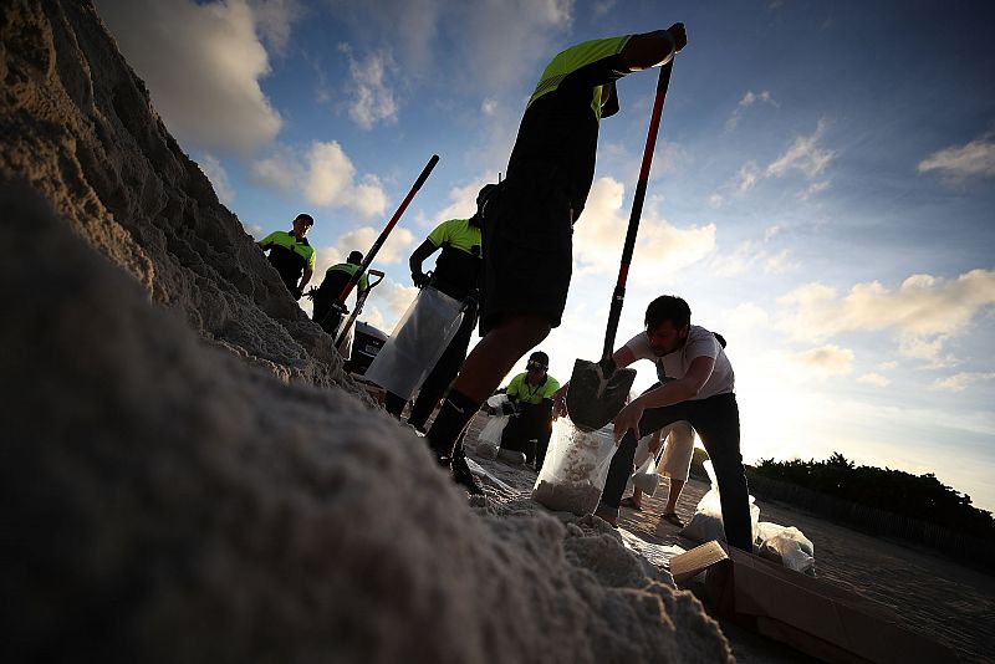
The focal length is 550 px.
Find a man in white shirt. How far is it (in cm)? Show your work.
Position in the image: (687, 404)
Edges: (659, 297), (731, 544)
Apparent span = sqrt((731 - 659)^2 + (544 - 297)^2) = 257 px
Real span: about 105.9 cm
Depth = focal length * real span / apparent span = 550 * 105.9 / 257 = 226.6 cm
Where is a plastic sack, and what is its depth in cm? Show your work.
Position in the image: (417, 342)
Edges: (384, 388), (448, 296)
Apparent span = sqrt((448 - 384)^2 + (388 - 296)^2) = 112 px
Real span: about 50.9 cm
Depth = focal length * real span / apparent span = 550 * 50.9 / 112 = 250.0 cm
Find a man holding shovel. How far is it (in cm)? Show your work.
Position in the image: (544, 214)
Edges: (447, 456), (611, 39)
Apparent span = sqrt((611 - 447)^2 + (456 - 39)^2) = 448 px
Real span: about 130.5 cm
Depth = focal length * real span / apparent span = 550 * 130.5 / 448 = 160.2 cm
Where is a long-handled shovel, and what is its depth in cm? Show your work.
Position in the image: (602, 376)
Edges: (590, 430), (672, 60)
Apparent span = sqrt((672 - 590)^2 + (430 - 60)^2) = 379 px
Real span: about 145.5 cm
Depth = focal length * real span / apparent span = 550 * 145.5 / 379 = 211.1 cm
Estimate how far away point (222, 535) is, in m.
0.551
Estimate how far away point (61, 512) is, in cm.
53.2
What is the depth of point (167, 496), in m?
0.551
